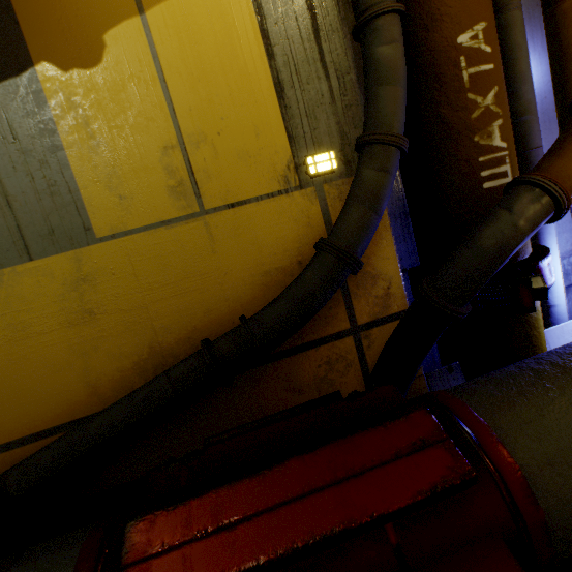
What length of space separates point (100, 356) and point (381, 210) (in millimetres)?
1971

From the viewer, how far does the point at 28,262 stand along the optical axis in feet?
6.43

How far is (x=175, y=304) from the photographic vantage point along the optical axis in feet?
7.02

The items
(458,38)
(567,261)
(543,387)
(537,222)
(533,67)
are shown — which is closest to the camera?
(543,387)

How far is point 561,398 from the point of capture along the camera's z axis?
143 centimetres

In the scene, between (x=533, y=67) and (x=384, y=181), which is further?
(x=533, y=67)

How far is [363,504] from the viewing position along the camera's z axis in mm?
1197

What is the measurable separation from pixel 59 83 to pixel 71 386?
1804 millimetres

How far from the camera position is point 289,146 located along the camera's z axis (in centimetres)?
212

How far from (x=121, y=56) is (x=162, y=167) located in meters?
0.65

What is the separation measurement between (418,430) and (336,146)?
5.68ft

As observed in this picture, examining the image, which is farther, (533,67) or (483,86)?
(533,67)

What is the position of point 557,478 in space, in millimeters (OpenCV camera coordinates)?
(1016, 717, 1267)

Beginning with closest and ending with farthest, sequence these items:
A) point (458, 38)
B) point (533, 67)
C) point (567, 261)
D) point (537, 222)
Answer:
point (537, 222) → point (458, 38) → point (533, 67) → point (567, 261)

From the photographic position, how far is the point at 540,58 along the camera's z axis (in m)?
2.80

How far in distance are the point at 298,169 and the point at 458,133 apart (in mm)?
1045

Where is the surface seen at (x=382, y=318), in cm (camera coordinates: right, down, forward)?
(70, 23, 240)

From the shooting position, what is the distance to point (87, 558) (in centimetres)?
127

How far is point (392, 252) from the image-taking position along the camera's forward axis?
7.70 ft

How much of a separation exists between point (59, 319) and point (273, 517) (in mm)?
1691

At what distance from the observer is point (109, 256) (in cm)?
203

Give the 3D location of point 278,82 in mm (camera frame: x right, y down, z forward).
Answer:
(-46, -1298, 2047)

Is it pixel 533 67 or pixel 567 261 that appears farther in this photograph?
pixel 567 261
